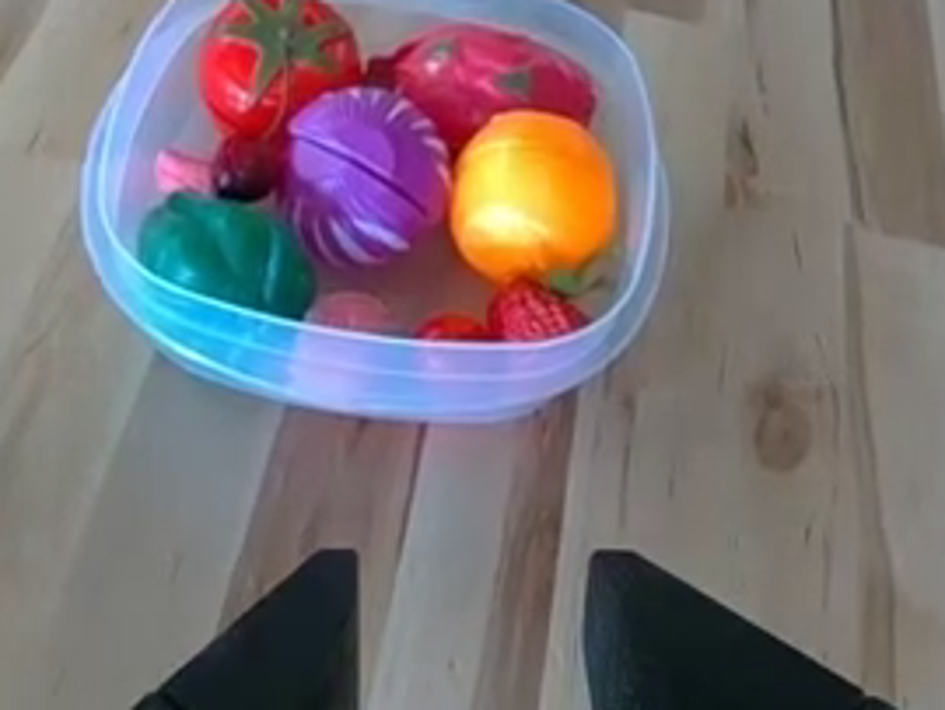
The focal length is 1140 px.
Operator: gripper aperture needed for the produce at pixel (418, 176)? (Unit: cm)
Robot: 4.9 centimetres
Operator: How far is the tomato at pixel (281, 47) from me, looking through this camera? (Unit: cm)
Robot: 35.3 centimetres
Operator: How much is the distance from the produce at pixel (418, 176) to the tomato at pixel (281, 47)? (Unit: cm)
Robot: 6.5 centimetres
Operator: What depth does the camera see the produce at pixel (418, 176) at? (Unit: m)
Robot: 0.333 metres
